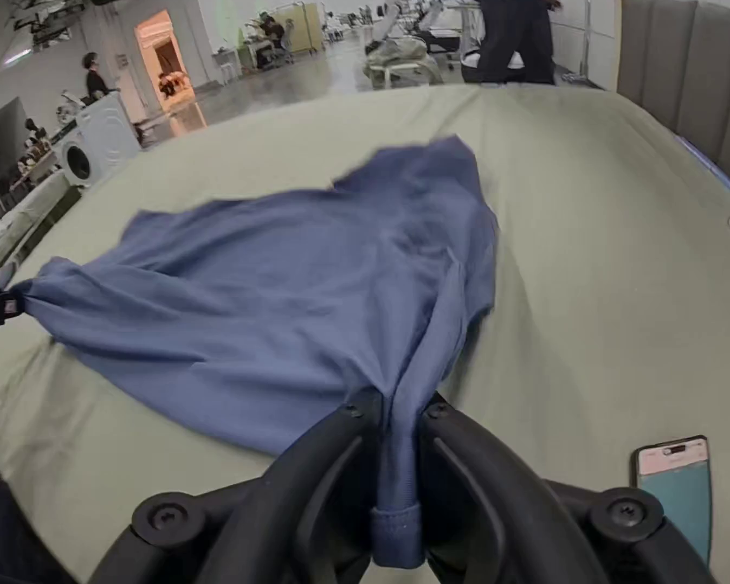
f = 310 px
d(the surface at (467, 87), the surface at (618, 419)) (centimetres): 87.9
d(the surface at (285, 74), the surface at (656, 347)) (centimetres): 591.5
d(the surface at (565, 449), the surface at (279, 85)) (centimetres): 482.9
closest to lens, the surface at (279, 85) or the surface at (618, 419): surface at (618, 419)
